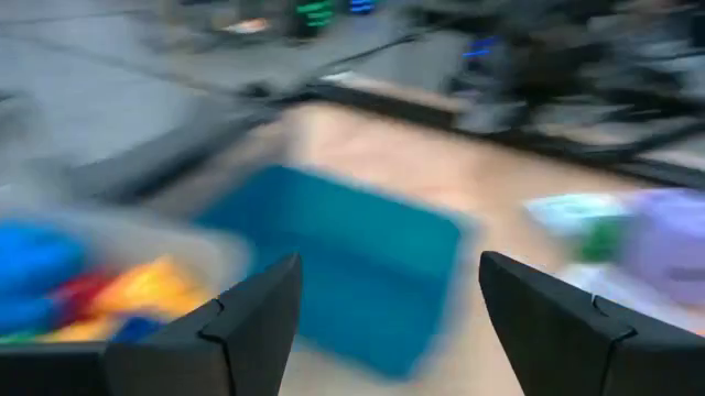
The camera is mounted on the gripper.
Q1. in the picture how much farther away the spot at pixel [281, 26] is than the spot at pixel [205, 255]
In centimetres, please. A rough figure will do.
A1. around 401 centimeters

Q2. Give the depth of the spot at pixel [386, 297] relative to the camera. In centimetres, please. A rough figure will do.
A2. around 30 centimeters

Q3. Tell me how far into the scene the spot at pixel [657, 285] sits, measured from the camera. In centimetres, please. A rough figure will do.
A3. around 32 centimeters

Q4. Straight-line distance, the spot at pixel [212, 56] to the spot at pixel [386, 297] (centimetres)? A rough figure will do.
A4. around 379 centimeters

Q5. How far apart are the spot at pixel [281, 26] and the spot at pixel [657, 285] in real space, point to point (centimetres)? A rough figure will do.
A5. around 463 centimeters

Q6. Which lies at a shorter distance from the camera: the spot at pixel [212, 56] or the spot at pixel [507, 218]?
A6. the spot at pixel [507, 218]

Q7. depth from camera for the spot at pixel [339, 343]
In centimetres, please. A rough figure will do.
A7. around 26 centimeters

